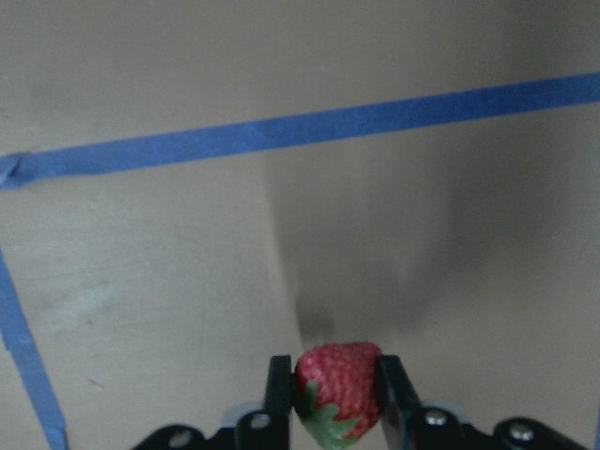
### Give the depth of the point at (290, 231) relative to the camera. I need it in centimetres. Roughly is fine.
16 centimetres

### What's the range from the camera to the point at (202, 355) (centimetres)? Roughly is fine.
17 centimetres

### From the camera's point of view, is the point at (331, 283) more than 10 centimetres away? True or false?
true

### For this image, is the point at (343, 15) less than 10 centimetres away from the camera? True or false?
false

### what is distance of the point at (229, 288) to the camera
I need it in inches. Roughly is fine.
6 inches

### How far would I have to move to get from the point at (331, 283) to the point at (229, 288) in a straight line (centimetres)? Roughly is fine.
4 centimetres

